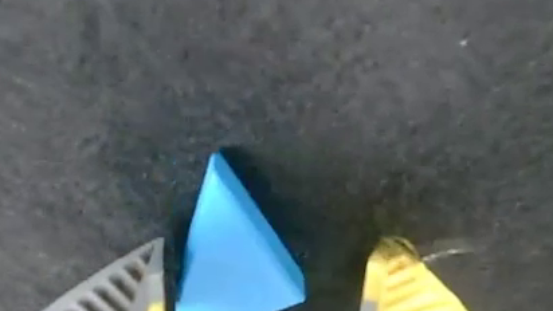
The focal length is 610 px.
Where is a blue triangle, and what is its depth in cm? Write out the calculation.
Position in the image: (240, 274)
Opposite edges: (186, 252), (303, 284)
Size in pixels = sqrt((303 - 186)**2 + (284 - 252)**2) = 121 px
Real size ~ 2.5 cm
Distance from the camera = focal length * real size / size in pixels = 610 * 2.5 / 121 = 12.6 cm
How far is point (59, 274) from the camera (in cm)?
13.2
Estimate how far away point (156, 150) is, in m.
0.113
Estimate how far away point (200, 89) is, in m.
0.105
